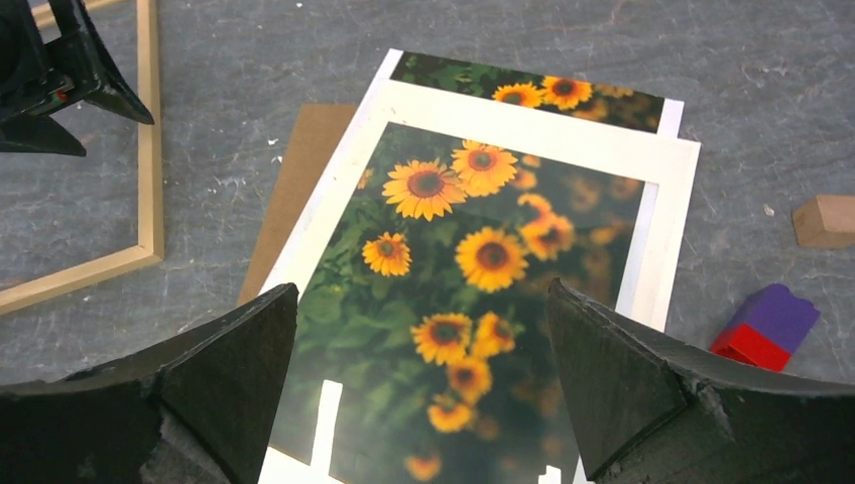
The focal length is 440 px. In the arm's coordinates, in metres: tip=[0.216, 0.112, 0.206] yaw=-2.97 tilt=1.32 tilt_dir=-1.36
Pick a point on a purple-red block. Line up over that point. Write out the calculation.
Purple-red block: pixel (764, 333)
Spot straight below the gripper: (463, 374)
Gap right in the image: about 0.199 m
Gap up in the image: about 0.017 m
Image right, in the arm's axes = (cos(yaw), sin(yaw)) = (cos(-2.97), sin(-2.97)) = (-0.985, -0.171)
Image up, in the arm's axes = (-sin(yaw), cos(yaw)) = (0.171, -0.985)
Move = gap right * image right + gap up * image up = 0.199 * (-0.985, -0.171) + 0.017 * (0.171, -0.985) = (-0.193, -0.051) m
Goal = tip + move = (0.216, 0.112) + (-0.193, -0.051) = (0.023, 0.061) m
Length of the move = sqrt((-0.193)^2 + (-0.051)^2) = 0.200 m
Lined up to begin with (within 0.02 m)? 0.200 >= 0.02, so no
